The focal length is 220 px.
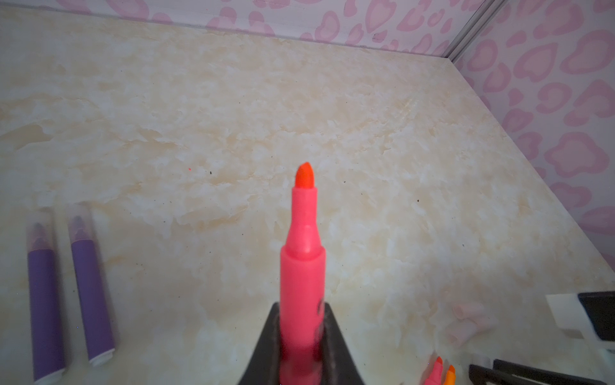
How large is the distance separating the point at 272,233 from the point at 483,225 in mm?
349

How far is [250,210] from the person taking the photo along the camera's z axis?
0.857ft

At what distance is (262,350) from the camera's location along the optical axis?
62mm

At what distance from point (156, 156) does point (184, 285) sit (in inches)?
5.84

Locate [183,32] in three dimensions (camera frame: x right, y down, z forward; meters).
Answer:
(-0.200, -0.258, 0.371)

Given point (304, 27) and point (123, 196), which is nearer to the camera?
point (123, 196)

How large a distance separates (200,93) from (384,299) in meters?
0.36

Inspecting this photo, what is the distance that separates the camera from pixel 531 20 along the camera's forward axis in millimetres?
494

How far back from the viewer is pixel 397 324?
9.73 inches

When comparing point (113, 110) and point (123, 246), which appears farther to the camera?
point (113, 110)

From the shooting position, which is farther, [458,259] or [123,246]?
[458,259]

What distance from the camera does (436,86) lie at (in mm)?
523

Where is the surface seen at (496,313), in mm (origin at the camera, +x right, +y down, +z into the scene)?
(264, 151, 287)

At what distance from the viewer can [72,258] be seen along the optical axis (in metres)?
0.20

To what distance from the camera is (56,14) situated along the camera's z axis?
0.32 meters

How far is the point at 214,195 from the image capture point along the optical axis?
25.8cm

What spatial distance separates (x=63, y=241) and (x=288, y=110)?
0.30 metres
